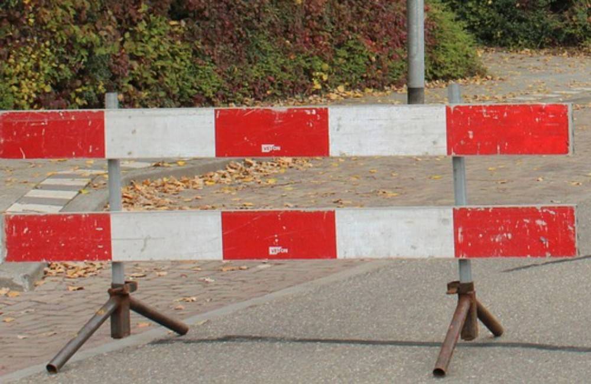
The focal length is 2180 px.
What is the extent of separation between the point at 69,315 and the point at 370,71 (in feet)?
69.5

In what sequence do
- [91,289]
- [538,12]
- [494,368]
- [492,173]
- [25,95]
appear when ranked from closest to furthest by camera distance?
[494,368], [91,289], [492,173], [25,95], [538,12]

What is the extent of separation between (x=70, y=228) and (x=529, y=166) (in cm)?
1100

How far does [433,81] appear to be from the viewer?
113 ft

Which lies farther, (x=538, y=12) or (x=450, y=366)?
(x=538, y=12)

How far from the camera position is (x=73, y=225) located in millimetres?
10459

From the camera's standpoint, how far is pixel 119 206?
10.6 meters

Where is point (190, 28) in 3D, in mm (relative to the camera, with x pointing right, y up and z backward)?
(-1372, 2137, -28480)

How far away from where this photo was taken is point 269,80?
3027 cm

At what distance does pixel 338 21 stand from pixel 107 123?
22.4 m

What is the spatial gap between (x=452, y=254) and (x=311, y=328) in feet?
3.79

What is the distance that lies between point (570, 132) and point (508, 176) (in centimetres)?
1006

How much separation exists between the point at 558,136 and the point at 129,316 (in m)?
2.42

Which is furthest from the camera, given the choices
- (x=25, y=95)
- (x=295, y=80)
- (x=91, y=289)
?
(x=295, y=80)

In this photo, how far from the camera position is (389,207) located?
10.2 m

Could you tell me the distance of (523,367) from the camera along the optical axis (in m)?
9.54

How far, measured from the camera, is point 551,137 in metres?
9.94

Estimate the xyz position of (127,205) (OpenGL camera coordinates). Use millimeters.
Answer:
(-1412, -117, -18349)

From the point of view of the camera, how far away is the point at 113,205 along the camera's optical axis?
10646 millimetres

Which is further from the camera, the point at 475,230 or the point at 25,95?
the point at 25,95

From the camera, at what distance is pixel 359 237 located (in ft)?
33.5

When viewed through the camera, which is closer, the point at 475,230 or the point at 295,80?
the point at 475,230

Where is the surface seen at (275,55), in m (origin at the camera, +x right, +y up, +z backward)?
(-0.29, 1.91, -30.57)
